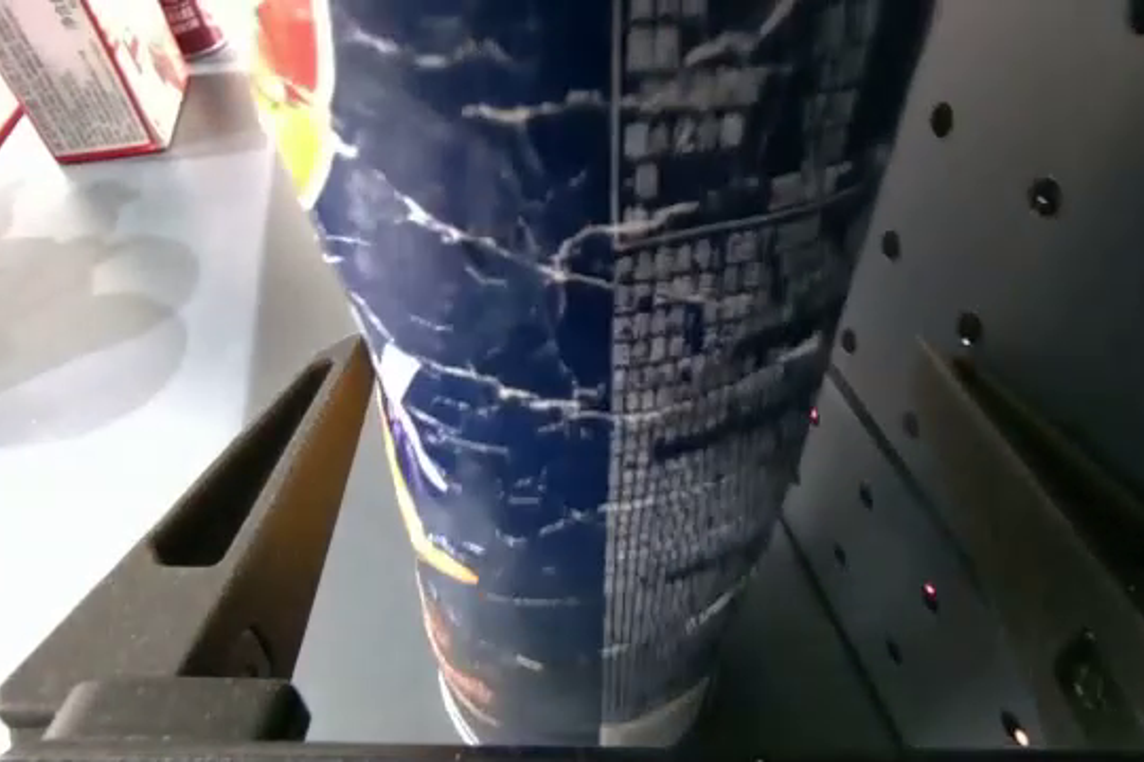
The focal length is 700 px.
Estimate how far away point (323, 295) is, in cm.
26.2
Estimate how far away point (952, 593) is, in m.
0.13
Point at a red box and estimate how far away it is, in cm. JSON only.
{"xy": [85, 56], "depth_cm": 29.8}
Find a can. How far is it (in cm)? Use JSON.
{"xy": [581, 168], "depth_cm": 5.5}
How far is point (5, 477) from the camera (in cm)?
21.2
